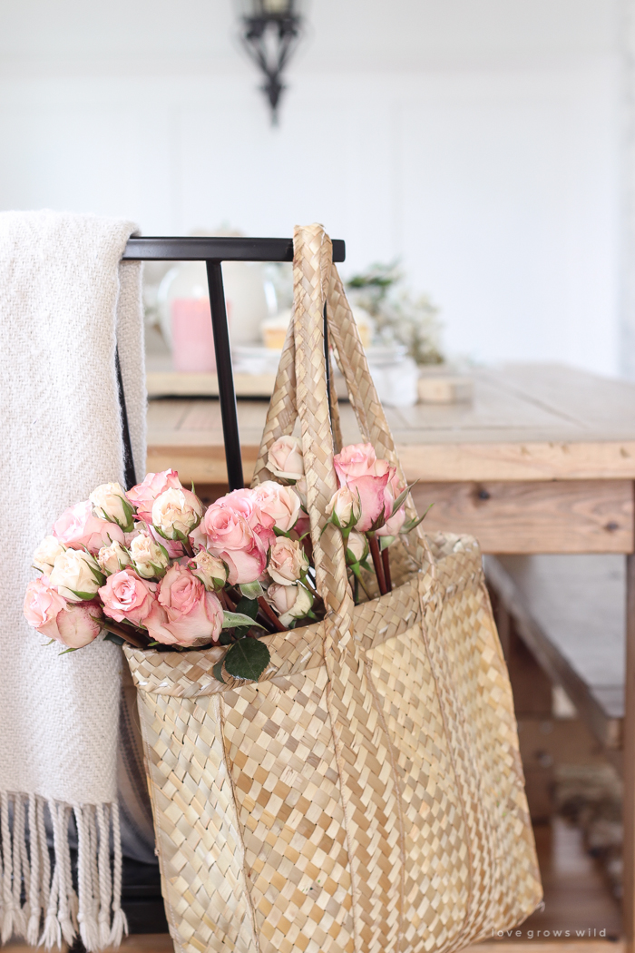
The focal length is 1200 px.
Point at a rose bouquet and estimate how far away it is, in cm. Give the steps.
Location: (210, 559)
Endpoints: (26, 599), (415, 522)
Size in the image = √((415 − 26)² + (599 − 522)²) = 397 px
Real size ≈ 28.8 cm
Distance from the camera = focal length × real size / size in the image = 1200 × 28.8 / 397 = 87.1 cm
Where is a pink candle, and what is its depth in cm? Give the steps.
Location: (192, 336)
Endpoints: (189, 299), (196, 370)
Size in the image = √((196 − 189)² + (370 − 299)²) = 71 px
Real size ≈ 9.8 cm
Distance from the camera = focal length × real size / size in the image = 1200 × 9.8 / 71 = 165.6 cm
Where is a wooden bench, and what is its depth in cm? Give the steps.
Location: (573, 629)
Endpoints: (537, 556), (620, 766)
Size in the image = √((620 − 537)² + (766 − 556)²) = 226 px
Real size ≈ 32.5 cm
Distance from the camera = focal length × real size / size in the image = 1200 × 32.5 / 226 = 172.6 cm
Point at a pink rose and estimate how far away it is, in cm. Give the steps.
Location: (366, 482)
Endpoints: (353, 444), (380, 525)
Size in the image = √((380 − 353)² + (525 − 444)²) = 85 px
Real size ≈ 6.4 cm
Distance from the camera = focal length × real size / size in the image = 1200 × 6.4 / 85 = 90.4 cm
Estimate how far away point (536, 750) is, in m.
1.912
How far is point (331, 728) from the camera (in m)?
0.896
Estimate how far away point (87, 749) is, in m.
0.954
